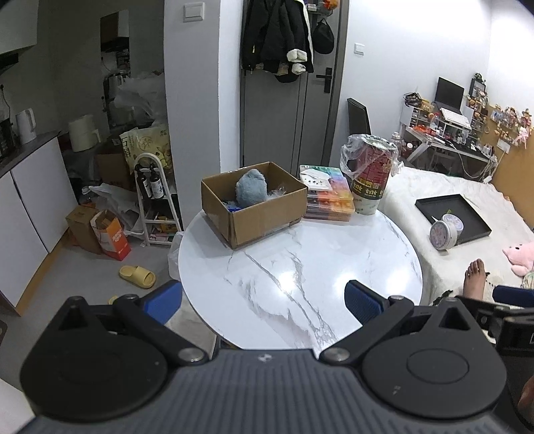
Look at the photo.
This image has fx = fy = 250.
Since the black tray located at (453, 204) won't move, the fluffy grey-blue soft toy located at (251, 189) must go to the right in the image to meet it.
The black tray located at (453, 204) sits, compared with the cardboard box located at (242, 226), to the right in the photo.
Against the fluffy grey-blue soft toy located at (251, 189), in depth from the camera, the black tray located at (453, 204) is farther.
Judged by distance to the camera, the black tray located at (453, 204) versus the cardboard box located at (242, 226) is farther.
